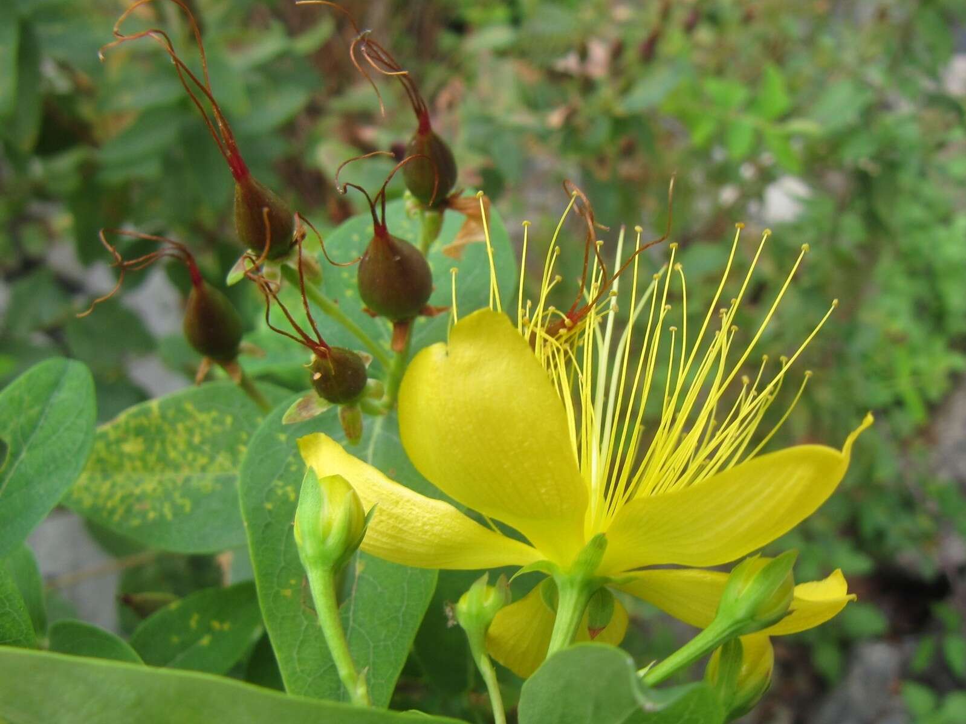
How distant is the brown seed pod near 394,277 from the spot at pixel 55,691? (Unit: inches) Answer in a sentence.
I get 2.2in.
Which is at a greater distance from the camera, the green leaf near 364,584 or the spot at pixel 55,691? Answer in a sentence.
The green leaf near 364,584 sits farther back.
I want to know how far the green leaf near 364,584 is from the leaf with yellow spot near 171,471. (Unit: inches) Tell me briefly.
roughly 1.6in
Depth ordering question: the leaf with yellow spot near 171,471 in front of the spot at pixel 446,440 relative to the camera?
No
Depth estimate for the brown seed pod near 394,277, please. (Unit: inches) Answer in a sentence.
I'd say 5.3in.
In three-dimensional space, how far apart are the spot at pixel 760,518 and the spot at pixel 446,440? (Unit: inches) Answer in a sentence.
That's roughly 1.2in.
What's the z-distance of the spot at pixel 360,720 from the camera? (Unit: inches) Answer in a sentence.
It's about 4.0in away.
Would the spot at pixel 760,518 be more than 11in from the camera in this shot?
No
